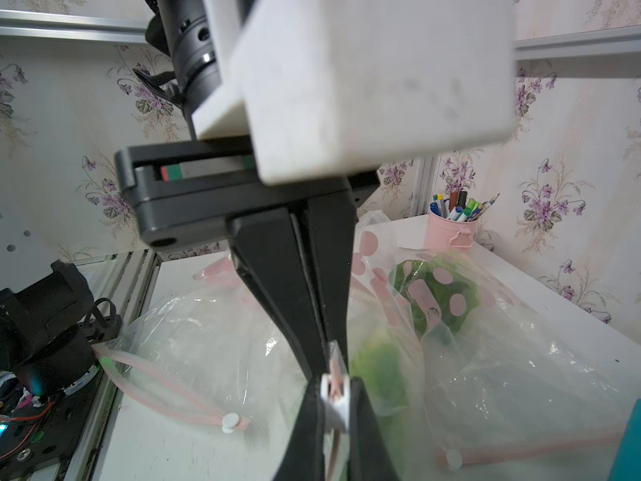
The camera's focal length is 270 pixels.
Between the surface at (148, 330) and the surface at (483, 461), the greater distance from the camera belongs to the surface at (148, 330).
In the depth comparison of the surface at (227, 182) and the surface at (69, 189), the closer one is the surface at (227, 182).
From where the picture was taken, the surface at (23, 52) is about forty-five centimetres away.
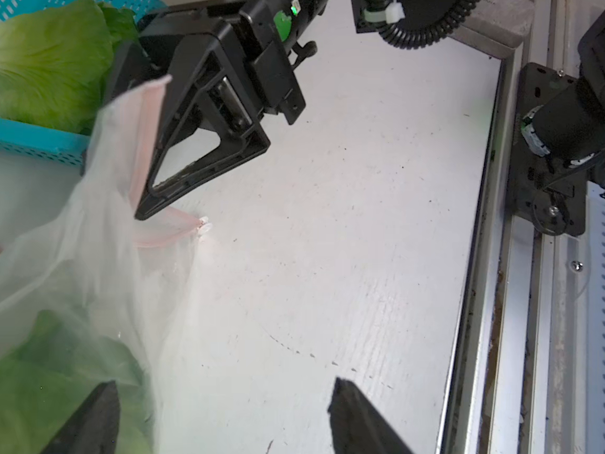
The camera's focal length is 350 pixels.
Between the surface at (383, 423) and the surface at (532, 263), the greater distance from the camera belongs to the surface at (532, 263).
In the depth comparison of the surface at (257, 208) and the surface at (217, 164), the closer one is the surface at (217, 164).
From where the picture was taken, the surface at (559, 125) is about forty centimetres away.
